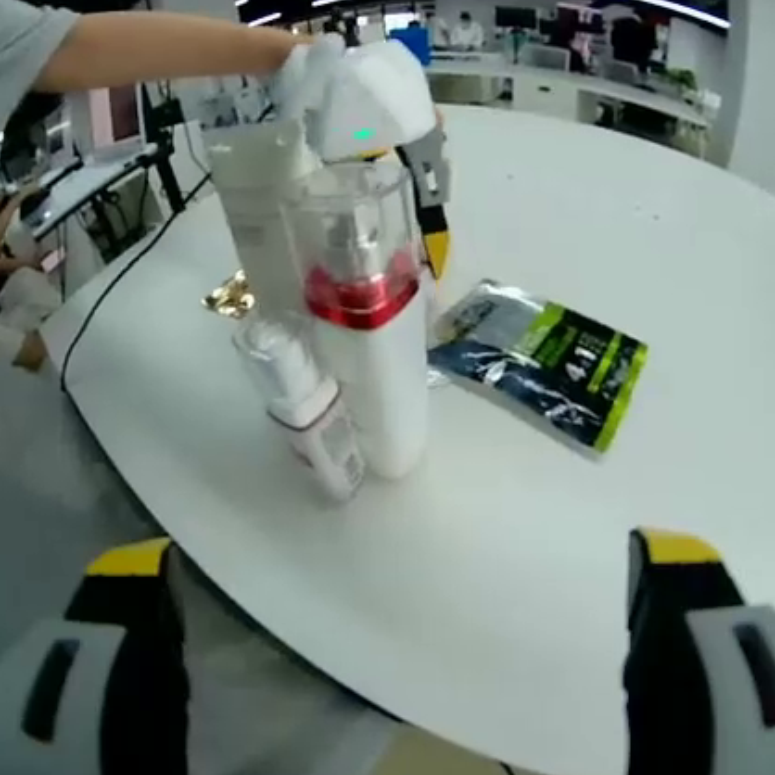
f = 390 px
would the tall bottle located at (x=351, y=219) be more than 10 centimeters across
nope

I'd like the distance from the camera to the tall bottle located at (x=351, y=219). In cm, please.
11.7 centimeters

